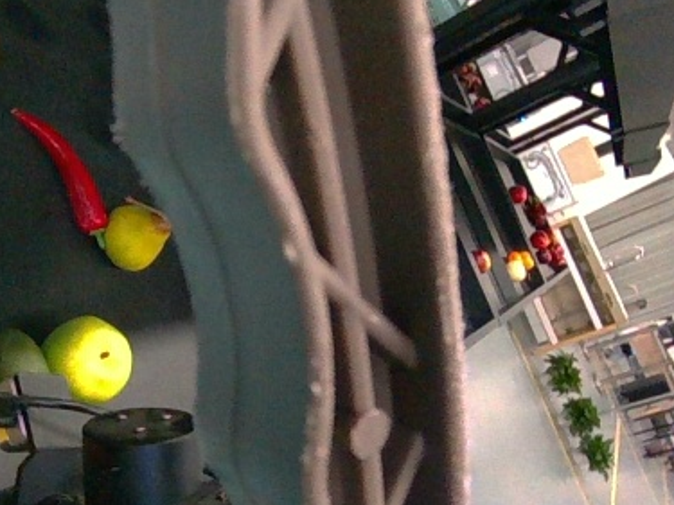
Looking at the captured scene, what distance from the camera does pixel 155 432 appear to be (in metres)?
0.323

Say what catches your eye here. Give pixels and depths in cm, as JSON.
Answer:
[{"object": "red chili", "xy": [74, 184], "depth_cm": 72.0}]

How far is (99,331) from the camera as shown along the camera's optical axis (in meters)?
0.600

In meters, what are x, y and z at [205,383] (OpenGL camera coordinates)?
(-0.012, -0.012, -0.065)

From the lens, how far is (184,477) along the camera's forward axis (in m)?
0.320

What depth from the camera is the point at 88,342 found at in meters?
0.589

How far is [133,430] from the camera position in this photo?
1.062ft

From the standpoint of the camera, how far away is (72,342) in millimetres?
585

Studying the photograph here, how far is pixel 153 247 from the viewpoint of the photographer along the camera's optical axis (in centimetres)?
75.0

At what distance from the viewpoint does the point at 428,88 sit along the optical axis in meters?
0.064
